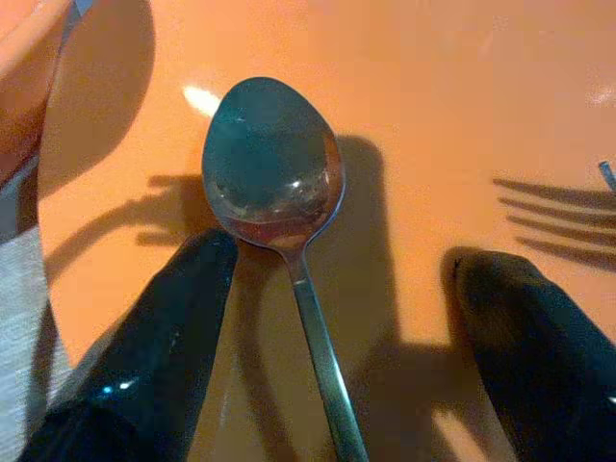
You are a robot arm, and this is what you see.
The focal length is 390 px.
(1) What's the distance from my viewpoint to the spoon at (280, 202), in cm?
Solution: 10.6
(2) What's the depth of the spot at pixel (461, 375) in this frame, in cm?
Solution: 9.3
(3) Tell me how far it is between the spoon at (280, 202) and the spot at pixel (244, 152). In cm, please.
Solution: 1.8
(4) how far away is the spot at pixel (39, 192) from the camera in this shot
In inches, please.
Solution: 4.4
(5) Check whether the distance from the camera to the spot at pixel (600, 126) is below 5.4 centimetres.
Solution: No
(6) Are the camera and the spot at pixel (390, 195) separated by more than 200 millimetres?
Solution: No
